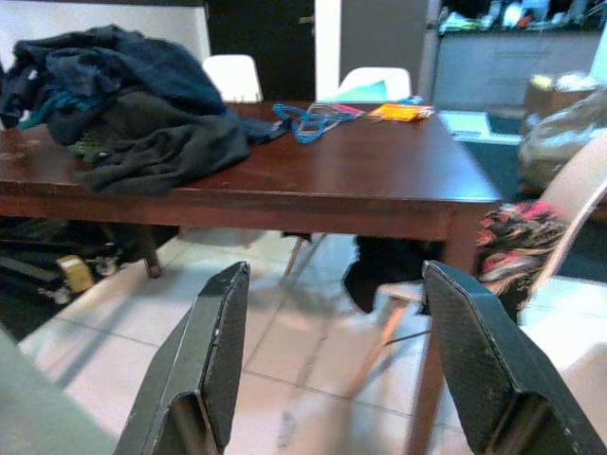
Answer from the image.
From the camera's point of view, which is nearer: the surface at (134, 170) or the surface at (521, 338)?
surface at (521, 338)
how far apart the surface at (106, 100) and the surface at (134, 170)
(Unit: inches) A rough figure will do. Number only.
5
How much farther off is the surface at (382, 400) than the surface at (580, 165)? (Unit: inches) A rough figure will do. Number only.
11
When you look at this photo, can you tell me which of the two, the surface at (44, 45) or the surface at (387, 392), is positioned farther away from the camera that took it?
surface at (387, 392)
